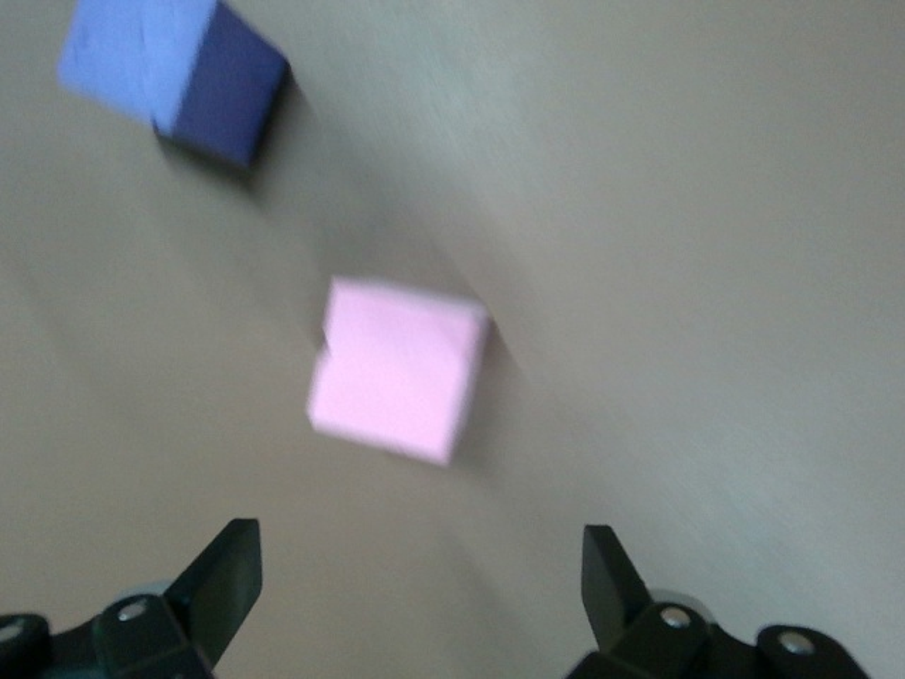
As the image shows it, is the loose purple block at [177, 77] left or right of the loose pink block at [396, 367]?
Left.
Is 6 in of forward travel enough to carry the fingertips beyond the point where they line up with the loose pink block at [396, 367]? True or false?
True.
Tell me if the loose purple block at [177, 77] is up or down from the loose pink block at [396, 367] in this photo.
Up.
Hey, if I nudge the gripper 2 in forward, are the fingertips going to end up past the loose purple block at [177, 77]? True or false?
False.
